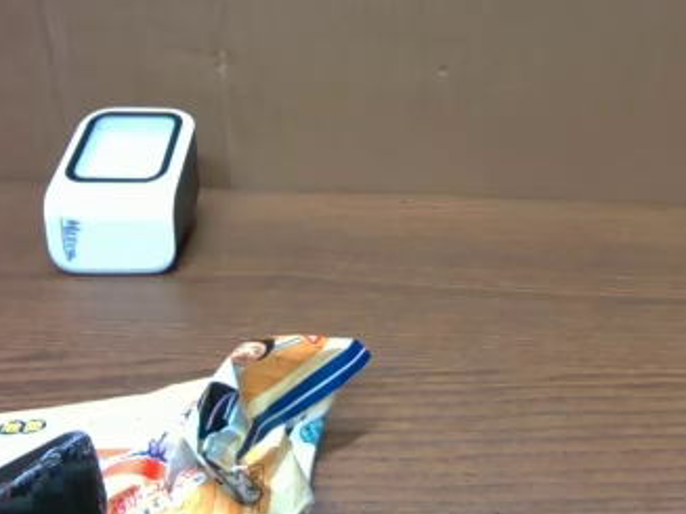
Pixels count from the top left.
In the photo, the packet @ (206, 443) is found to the left of the gripper.
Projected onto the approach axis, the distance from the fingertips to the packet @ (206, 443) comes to 6 in.
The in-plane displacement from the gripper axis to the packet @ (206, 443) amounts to 4 in left and 5 in down.
